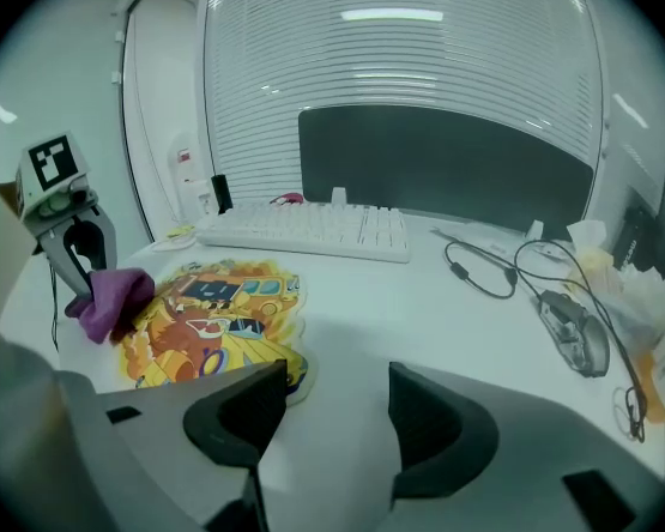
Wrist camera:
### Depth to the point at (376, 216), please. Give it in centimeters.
29.3 cm

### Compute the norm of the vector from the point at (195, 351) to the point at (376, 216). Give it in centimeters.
29.7 cm

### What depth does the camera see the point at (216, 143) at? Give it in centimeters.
51.1 cm

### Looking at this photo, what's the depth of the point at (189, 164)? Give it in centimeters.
121.8 cm

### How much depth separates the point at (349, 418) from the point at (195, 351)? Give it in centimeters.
3.1 cm

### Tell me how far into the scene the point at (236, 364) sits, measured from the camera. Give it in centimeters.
11.2 cm

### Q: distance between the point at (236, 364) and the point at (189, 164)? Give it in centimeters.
187.5 cm

